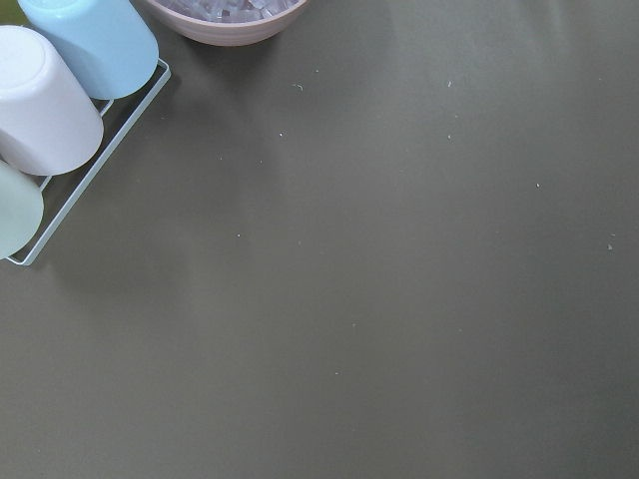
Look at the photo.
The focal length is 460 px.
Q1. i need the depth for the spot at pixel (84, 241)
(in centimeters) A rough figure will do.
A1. Estimated at 43 cm.

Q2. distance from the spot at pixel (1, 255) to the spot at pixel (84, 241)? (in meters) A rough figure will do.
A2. Somewhere around 0.10 m.

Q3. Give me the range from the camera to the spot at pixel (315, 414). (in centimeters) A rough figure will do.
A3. That's 44 cm.

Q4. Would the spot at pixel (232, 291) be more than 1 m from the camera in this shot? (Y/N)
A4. N

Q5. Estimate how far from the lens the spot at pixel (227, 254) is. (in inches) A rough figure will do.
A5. Its depth is about 18 in.

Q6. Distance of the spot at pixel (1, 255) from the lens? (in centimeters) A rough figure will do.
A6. 33 cm or so.

